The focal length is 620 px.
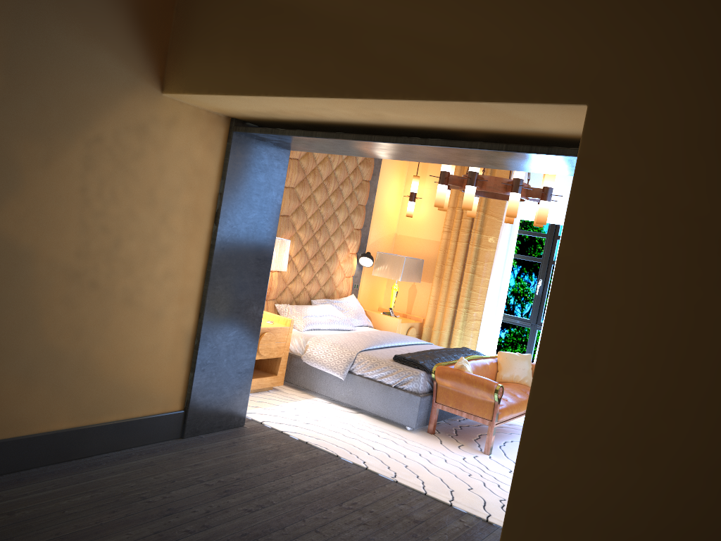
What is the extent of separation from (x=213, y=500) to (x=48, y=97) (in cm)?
229

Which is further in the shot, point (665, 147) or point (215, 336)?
point (215, 336)

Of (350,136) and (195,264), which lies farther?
(195,264)

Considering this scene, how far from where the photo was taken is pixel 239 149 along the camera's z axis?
4.20 m

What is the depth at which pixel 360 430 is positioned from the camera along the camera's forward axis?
513 cm

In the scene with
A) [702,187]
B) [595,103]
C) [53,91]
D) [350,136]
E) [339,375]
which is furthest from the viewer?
[339,375]

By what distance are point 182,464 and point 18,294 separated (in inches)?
55.5

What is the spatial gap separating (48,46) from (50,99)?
0.25 m

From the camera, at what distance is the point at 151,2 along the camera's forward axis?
3518 millimetres

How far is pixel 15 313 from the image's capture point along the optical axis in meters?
3.23

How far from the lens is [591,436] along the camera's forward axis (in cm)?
224

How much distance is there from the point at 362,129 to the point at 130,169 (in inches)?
53.7

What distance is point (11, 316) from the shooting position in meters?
3.21

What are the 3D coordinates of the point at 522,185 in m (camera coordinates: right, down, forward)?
(1.30, -0.79, 5.01)

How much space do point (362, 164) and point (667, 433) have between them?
222 inches

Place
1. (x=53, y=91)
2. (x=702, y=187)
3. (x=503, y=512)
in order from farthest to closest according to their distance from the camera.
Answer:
(x=503, y=512)
(x=53, y=91)
(x=702, y=187)

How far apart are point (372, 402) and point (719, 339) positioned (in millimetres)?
3772

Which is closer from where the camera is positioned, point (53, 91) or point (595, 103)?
point (595, 103)

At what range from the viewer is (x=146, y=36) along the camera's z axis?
3.53 metres

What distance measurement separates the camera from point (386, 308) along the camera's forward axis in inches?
329

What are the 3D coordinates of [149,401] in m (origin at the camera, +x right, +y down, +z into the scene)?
(-1.36, 0.76, 4.04)

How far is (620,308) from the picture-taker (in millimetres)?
2206

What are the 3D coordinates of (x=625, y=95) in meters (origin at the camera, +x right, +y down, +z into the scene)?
(0.94, -0.67, 2.22)
